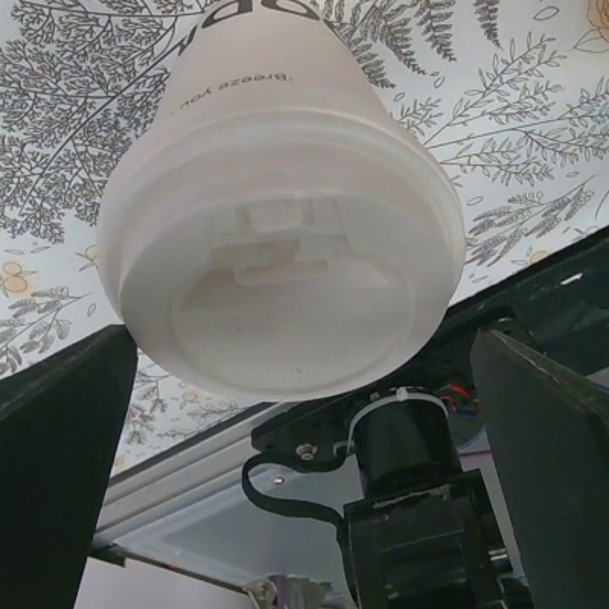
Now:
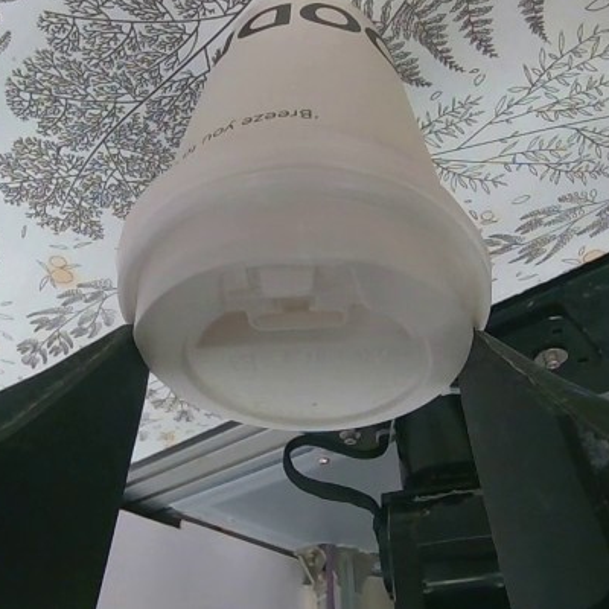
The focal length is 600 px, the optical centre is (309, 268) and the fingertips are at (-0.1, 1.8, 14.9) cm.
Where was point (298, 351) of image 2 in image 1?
[282, 310]
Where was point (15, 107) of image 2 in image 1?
out of view
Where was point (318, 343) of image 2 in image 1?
[302, 299]
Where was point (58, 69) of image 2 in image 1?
[29, 61]
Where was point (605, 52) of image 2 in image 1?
[550, 59]
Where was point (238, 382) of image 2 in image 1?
[221, 350]
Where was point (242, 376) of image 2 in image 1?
[226, 342]
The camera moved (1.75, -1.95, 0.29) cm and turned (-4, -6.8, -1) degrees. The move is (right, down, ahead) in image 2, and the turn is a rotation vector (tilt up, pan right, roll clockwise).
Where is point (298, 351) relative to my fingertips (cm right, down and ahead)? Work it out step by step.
In image 1: (282, 310)
Lens distortion: small
Corrected for the turn = (282, 310) rotated by (4, 6.8, 1) degrees = (353, 268)
Shift in y = 268 - 351 = -83 px
Pixels from centre = 268 - 268 = 0 px
Depth = (focal length * move down - pixels from centre * move ahead) / shift = (600 * (-1.95) - 0 * 0.29) / (-83) = (-1170 - 0) / (-83) = -1170 / (-83) = 14.1 cm
Right of the camera = (x - centre x) * depth / focal length = (298 - 309) * 14.1 / 600 = -0.3 cm
Down from the camera = (y - centre y) * depth / focal length = (351 - 268) * 14.1 / 600 = 2.0 cm
From the fingertips = (right, down, depth) - fingertips = (-0.3, 2.0, 14.1) - (-0.1, 1.8, 14.9) = (-0.2, 0.2, -0.8) cm
Between the fingers? yes
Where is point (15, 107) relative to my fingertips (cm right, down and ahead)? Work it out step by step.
In image 1: out of view, so can't triangulate
Depth: about 23.1 cm
Right of the camera = (x - centre x) * depth / focal length = (15 - 309) * 23.1 / 600 = -11.3 cm
Down from the camera = (y - centre y) * depth / focal length = (107 - 268) * 23.1 / 600 = -6.2 cm
From the fingertips = (right, down, depth) - fingertips = (-11.3, -6.2, 23.1) - (-0.1, 1.8, 14.9) = (-11.2, -8.0, 8.2) cm
Between the fingers? no
